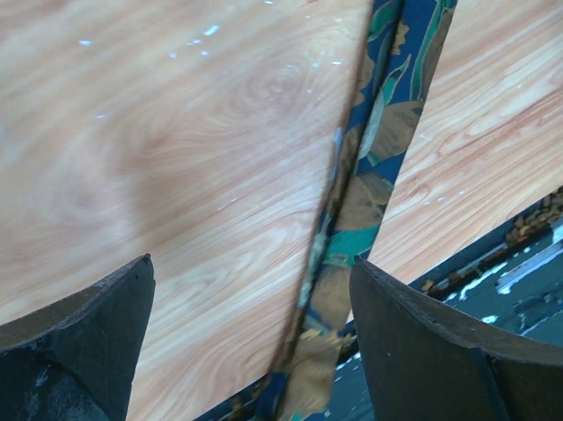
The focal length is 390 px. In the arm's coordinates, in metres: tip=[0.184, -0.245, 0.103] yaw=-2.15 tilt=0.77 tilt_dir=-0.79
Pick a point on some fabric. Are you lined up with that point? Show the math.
Fabric: pixel (409, 22)
Where the gripper would land if it went straight down: (220, 224)
Offset right in the picture ≈ 0.112 m
Offset up in the picture ≈ 0.125 m
Picture right, in the arm's axes = (cos(yaw), sin(yaw)) = (cos(-2.15), sin(-2.15)) = (-0.547, -0.837)
Picture up, in the arm's axes = (-sin(yaw), cos(yaw)) = (0.837, -0.547)
Move = offset right · picture right + offset up · picture up = 0.112 · (-0.547, -0.837) + 0.125 · (0.837, -0.547) = (0.043, -0.162) m
Goal = tip + move = (0.184, -0.245) + (0.043, -0.162) = (0.227, -0.407) m
Distance to move = √(0.043² + (-0.162)²) = 0.168 m
Lined up (within 0.02 m)? 0.168 ≥ 0.02, so no
